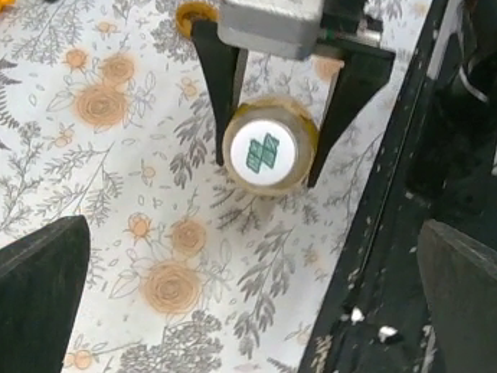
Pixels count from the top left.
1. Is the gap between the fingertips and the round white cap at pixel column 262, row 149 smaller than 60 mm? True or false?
false
